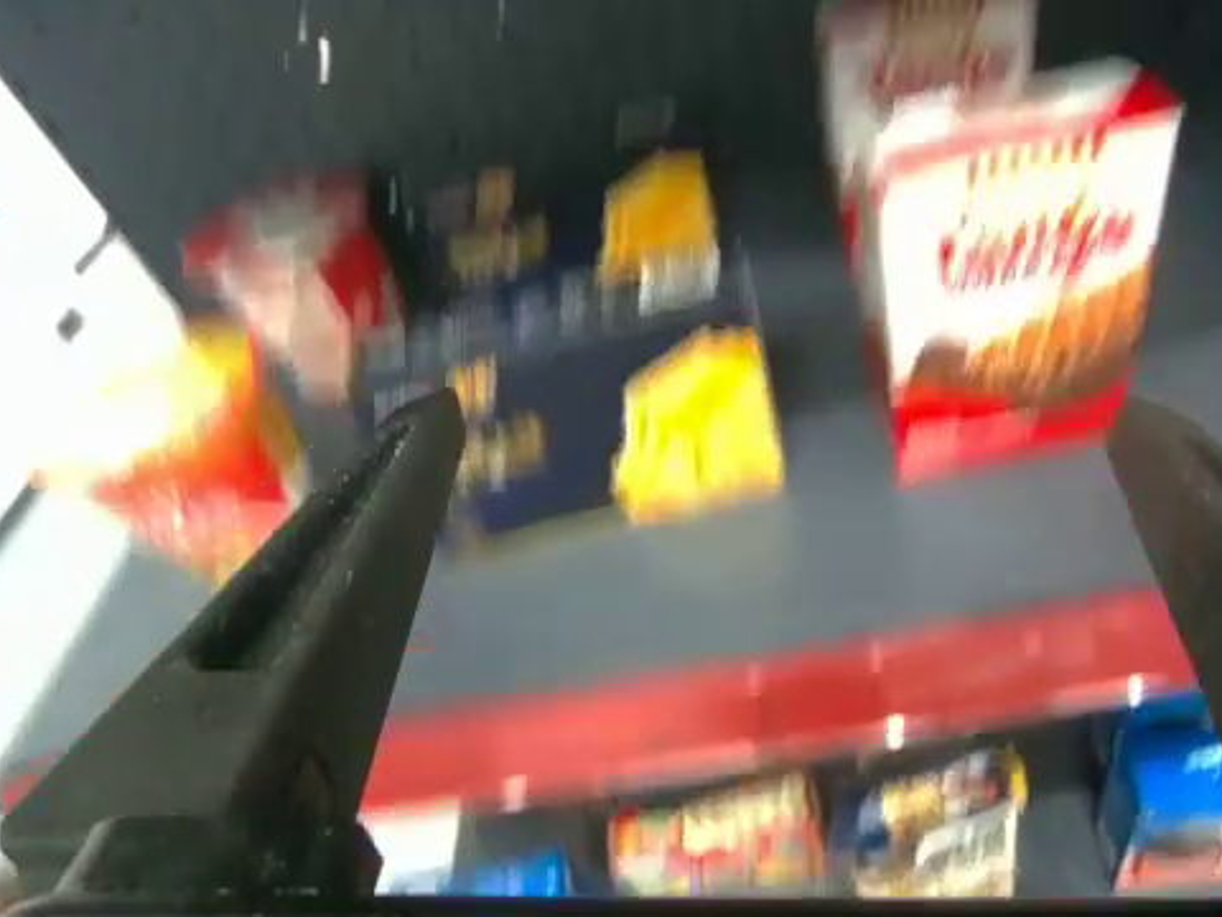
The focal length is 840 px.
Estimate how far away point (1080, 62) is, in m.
0.468
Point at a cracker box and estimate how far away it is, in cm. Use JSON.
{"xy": [1022, 182], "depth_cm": 27.5}
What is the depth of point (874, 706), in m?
0.321
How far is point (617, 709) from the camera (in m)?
0.324
